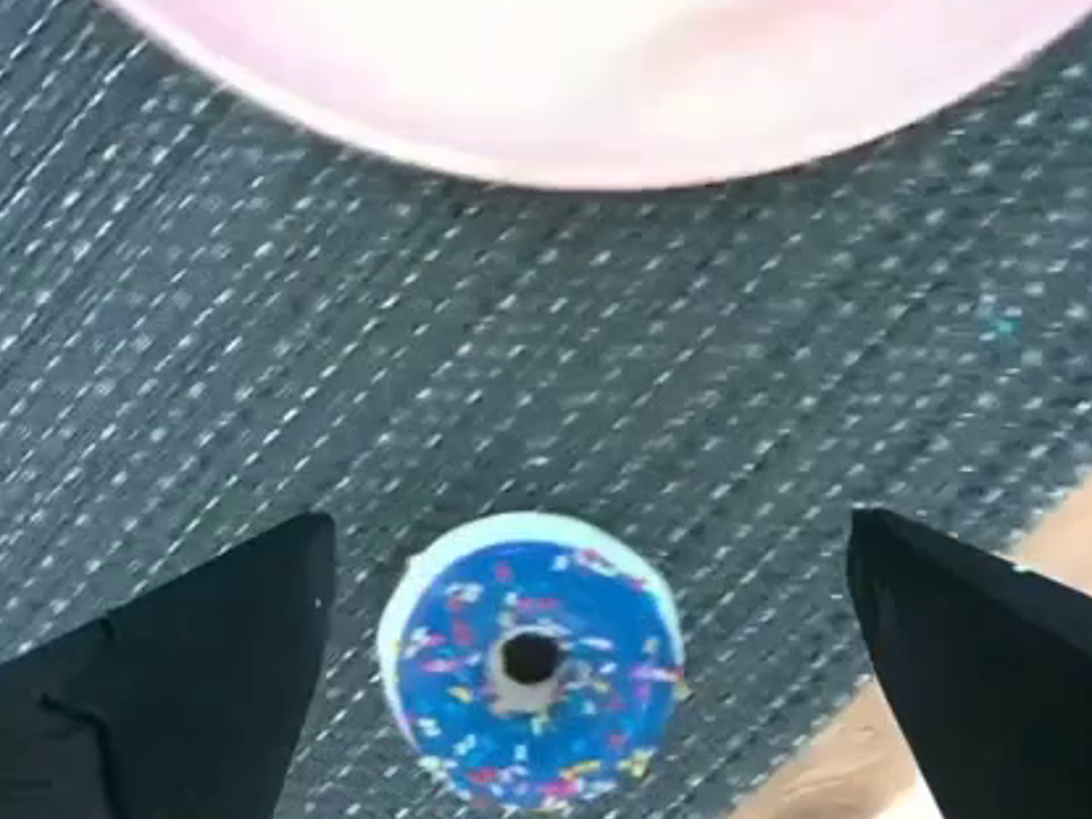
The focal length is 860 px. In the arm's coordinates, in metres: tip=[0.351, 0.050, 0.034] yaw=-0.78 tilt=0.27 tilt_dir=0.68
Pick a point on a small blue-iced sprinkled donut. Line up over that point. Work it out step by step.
Small blue-iced sprinkled donut: at (530, 651)
Going straight down, the gripper lands at: (580, 510)
Error right in the picture ≈ -0.008 m
Error up in the picture ≈ -0.023 m
Picture right, in the arm's axes = (cos(yaw), sin(yaw)) = (cos(-0.78), sin(-0.78)) = (0.711, -0.703)
Picture up, in the arm's axes = (-sin(yaw), cos(yaw)) = (0.703, 0.711)
Move = error right × picture right + error up × picture up = -0.008 × (0.711, -0.703) + (-0.023) × (0.703, 0.711) = (-0.022, -0.011) m
Goal = tip + move = (0.351, 0.050) + (-0.022, -0.011) = (0.329, 0.039) m
Distance to move = √((-0.022)² + (-0.011)²) = 0.025 m
Lined up to begin with (within 0.02 m)? 0.025 ≥ 0.02, so no
